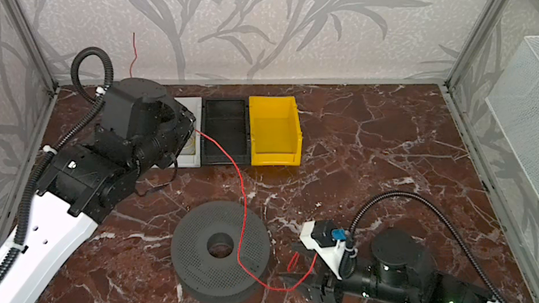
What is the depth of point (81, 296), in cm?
86.1
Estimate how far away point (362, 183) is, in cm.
102.5
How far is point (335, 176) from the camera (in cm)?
104.3
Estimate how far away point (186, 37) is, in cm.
116.1
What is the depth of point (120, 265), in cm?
89.8
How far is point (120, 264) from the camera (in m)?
0.899
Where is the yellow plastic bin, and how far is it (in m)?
(273, 121), 1.140 m
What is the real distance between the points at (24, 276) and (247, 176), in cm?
67.0
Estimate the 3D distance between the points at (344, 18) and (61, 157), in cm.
87.3
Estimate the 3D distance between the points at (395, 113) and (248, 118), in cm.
42.9
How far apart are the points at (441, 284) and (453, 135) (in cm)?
64.1
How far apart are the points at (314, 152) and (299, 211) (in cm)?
17.7
